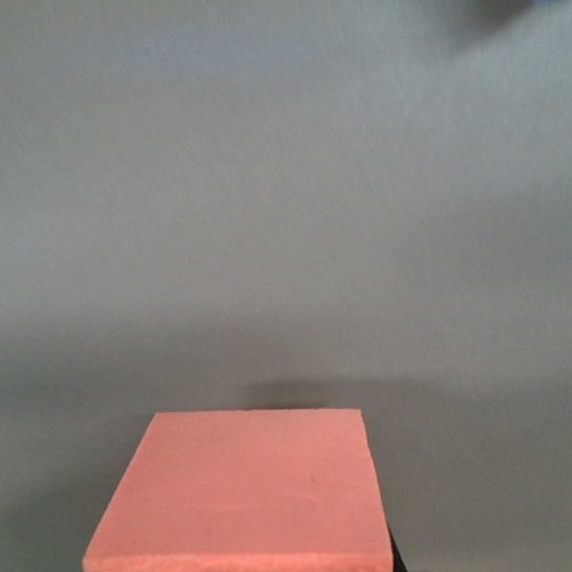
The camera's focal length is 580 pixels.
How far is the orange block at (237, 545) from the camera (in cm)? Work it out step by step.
True size ~ 5.8 cm
Edge pixels: (90, 545), (389, 545)
Apparent size = 389 - 90 = 299 px
Depth = focal length * true size / apparent size = 580 * 5.8 / 299 = 11.3 cm
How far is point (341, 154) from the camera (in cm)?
18.5
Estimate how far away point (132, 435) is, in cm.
20.5
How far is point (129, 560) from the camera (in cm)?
10.8
